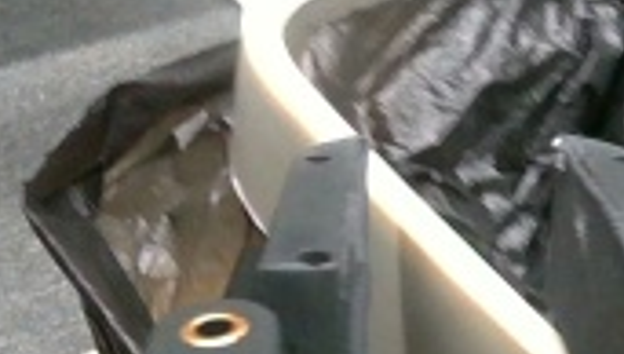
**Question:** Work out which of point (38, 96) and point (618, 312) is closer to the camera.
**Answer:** Point (618, 312).

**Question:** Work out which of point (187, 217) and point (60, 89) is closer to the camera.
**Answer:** Point (187, 217).

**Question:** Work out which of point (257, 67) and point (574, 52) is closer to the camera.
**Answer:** Point (257, 67).

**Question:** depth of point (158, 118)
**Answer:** Around 17.9 cm.

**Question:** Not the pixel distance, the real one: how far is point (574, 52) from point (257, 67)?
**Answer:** Around 7.9 cm.

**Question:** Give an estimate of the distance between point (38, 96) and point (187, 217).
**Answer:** Around 140.9 cm.

